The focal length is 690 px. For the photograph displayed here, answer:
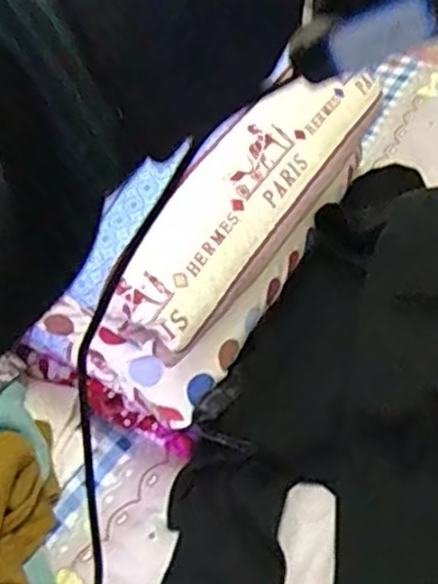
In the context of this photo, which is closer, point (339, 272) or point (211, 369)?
point (211, 369)

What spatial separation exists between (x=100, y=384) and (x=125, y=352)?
9.4 cm

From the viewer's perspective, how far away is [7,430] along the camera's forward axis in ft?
3.039

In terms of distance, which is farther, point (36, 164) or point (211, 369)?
point (211, 369)

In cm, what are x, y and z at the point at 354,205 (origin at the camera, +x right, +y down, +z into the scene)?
(22.8, -14.7, 115.4)

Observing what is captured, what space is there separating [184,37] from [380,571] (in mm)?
794

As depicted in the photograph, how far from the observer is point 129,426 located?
0.997m

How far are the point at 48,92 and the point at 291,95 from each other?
865 millimetres

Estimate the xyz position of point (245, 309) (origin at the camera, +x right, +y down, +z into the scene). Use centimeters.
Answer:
(3.6, 2.2, 93.8)

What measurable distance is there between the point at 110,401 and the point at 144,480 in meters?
0.118

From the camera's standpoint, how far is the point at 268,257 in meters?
0.925

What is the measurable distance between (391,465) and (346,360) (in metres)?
0.146

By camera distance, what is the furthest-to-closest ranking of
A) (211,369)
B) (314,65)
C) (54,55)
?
(211,369), (314,65), (54,55)

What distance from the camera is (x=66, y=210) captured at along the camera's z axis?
0.201m

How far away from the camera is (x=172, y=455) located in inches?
38.09

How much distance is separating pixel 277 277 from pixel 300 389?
0.520ft

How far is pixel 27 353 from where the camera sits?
103.0 cm

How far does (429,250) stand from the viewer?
0.970 metres

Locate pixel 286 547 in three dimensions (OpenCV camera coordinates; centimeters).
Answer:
(8.2, 30.8, 88.9)

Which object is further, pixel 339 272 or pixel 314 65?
pixel 339 272

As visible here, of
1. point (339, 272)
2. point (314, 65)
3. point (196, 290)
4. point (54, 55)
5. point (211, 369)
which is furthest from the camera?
point (339, 272)

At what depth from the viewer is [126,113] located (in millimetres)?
195

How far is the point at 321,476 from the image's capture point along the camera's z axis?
0.931 metres
